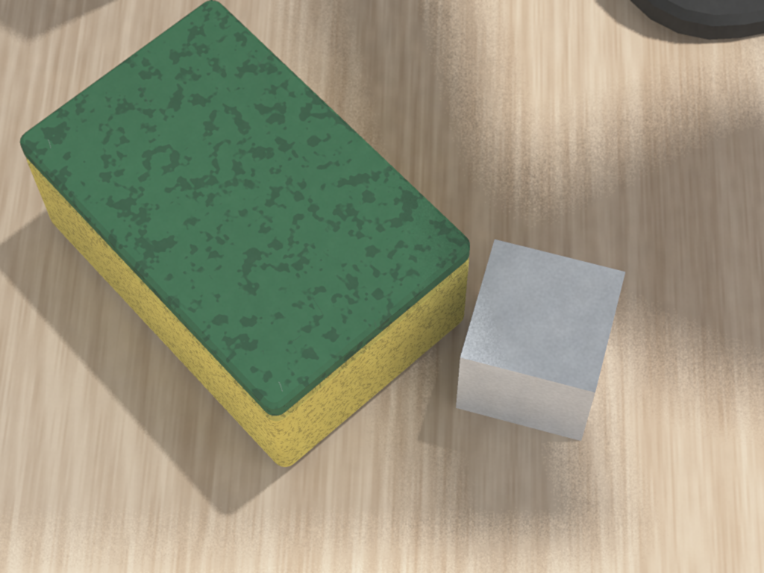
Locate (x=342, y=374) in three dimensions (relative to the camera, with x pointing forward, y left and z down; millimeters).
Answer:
(351, 8, 19)

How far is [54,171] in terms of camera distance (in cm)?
36.1

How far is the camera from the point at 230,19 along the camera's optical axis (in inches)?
14.87

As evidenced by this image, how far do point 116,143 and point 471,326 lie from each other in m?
0.089

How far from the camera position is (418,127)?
0.410m

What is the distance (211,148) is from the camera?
0.363m

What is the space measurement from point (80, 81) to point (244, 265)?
0.094m

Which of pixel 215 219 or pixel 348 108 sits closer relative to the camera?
pixel 215 219

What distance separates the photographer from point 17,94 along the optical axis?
0.415m

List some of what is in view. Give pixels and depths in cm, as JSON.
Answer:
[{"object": "block", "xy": [538, 339], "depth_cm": 35.2}]

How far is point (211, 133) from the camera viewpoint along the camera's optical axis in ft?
1.196

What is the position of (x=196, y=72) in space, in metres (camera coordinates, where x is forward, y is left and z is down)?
(0.371, 0.042, -0.048)

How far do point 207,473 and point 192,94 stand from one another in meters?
0.086

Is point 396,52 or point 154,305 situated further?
point 396,52

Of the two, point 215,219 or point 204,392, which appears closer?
point 215,219

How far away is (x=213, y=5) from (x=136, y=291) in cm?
6.9

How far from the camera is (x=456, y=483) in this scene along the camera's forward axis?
370 mm

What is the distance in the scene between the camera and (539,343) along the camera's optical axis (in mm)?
352
